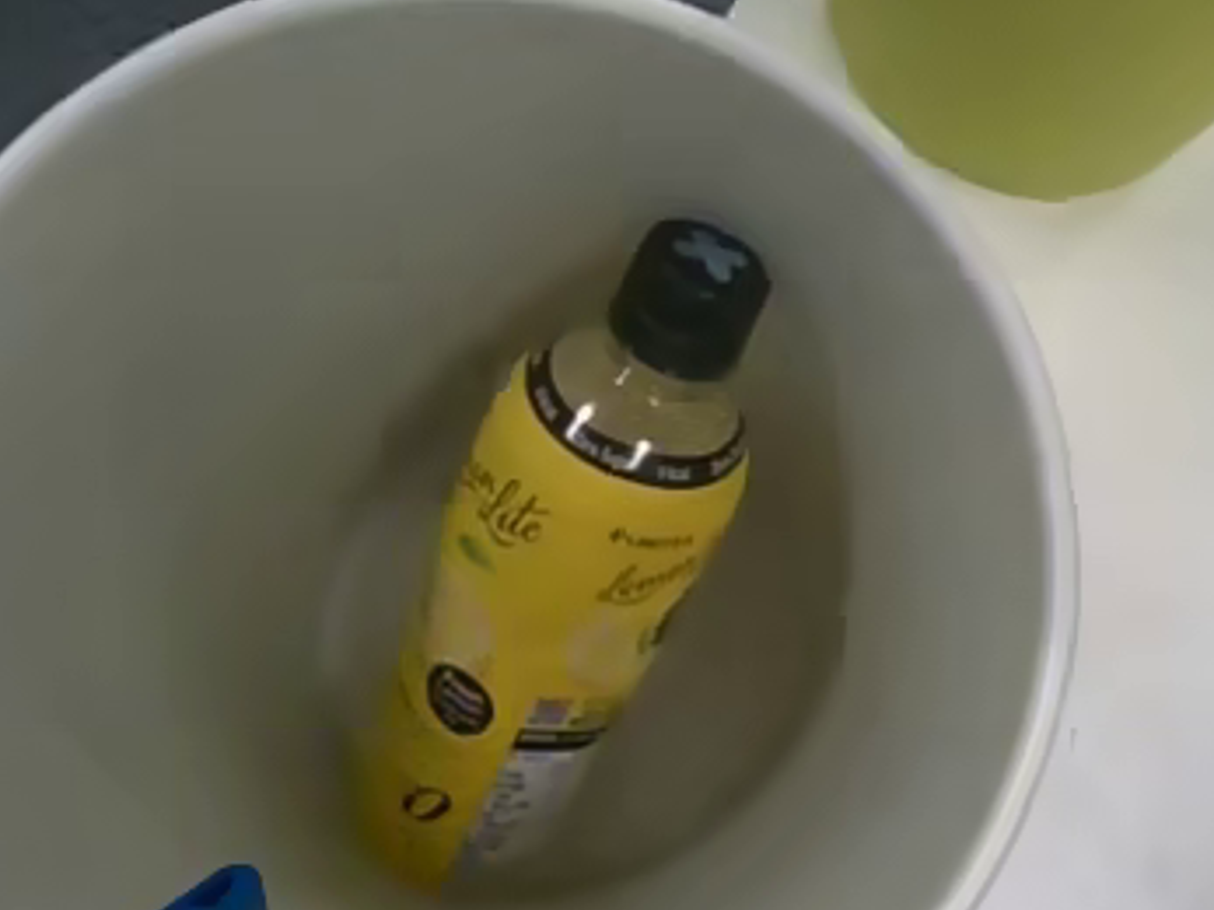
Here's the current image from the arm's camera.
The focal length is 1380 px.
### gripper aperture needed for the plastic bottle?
approx. 62 mm

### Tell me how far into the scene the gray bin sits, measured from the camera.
approx. 258 mm

